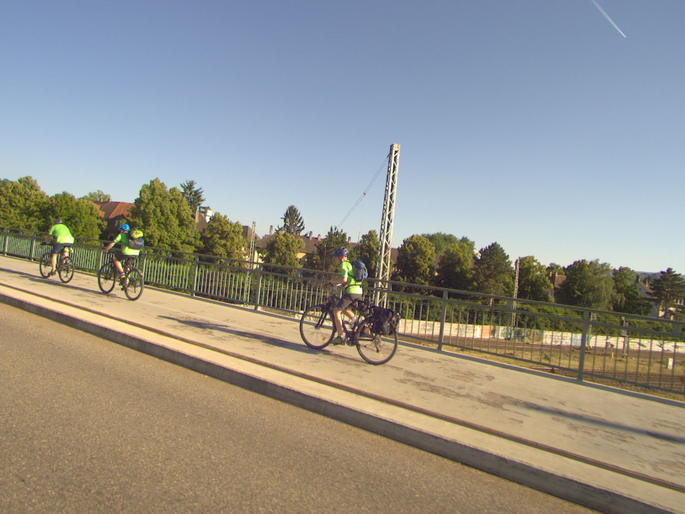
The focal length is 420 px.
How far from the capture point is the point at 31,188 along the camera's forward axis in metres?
69.5

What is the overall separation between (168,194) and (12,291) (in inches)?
2624

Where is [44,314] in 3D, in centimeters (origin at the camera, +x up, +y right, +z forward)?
(-99, -534, 728)

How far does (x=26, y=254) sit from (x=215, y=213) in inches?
2362

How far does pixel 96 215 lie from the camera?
6925cm

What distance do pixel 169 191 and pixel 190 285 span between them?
64801mm

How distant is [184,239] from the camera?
70182 mm

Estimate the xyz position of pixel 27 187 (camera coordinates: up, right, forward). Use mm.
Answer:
(11267, -53389, 69064)

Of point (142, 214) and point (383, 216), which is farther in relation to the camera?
point (142, 214)

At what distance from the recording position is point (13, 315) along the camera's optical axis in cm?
714

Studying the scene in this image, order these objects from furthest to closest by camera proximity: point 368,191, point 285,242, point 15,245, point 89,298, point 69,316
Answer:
point 285,242 → point 368,191 → point 15,245 → point 89,298 → point 69,316

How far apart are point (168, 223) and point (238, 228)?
12.6 meters

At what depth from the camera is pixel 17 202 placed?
66.4m

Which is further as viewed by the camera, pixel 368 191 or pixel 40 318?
pixel 368 191

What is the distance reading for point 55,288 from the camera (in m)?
9.75

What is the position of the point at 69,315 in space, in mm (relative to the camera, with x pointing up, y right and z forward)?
(-958, -4690, 7011)

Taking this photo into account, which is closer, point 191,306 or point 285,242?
point 191,306

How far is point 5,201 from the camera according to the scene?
2611 inches

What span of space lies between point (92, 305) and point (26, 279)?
425 cm

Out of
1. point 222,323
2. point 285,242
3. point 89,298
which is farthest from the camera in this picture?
point 285,242

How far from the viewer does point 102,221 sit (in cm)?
7058

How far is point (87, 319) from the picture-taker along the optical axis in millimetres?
6805

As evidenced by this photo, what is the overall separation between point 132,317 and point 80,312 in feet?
2.96
